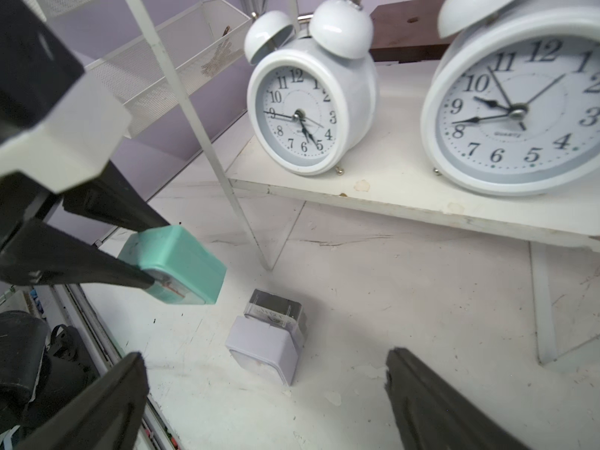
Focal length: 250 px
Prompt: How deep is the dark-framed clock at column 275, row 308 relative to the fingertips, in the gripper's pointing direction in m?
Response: Estimated 0.134 m.

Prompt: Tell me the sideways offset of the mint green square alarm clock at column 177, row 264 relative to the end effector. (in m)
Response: About 0.059 m to the left.

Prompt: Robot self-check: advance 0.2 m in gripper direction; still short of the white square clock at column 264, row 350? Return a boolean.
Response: False

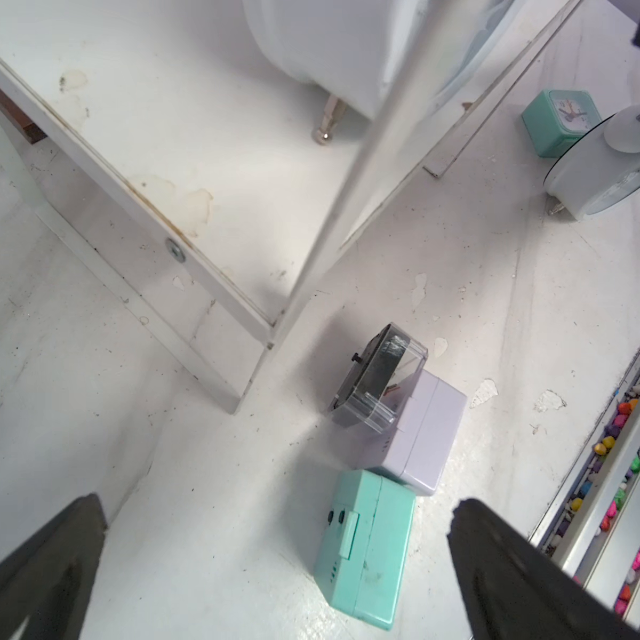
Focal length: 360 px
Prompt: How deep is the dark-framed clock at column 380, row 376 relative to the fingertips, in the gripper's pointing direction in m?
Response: Estimated 0.110 m.

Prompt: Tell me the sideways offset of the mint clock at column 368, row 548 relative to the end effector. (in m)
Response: About 0.042 m to the right.

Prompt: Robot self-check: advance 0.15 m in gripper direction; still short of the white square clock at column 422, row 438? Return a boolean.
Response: False

